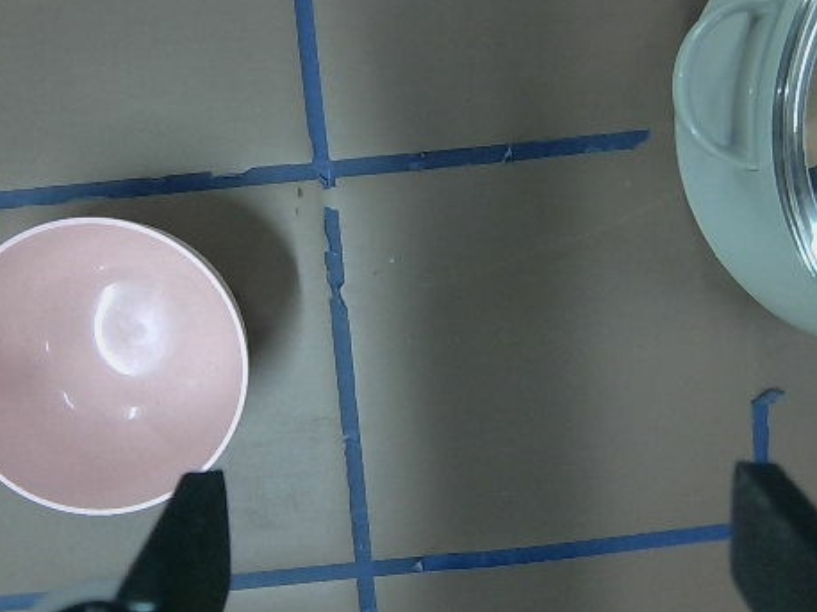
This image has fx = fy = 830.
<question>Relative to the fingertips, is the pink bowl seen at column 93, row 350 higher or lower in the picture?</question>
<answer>Higher.</answer>
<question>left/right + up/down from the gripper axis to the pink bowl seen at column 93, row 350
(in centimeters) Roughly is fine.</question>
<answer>19 cm left; 6 cm down.</answer>
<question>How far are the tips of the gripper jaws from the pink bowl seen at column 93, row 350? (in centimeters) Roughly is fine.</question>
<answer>36 cm.</answer>
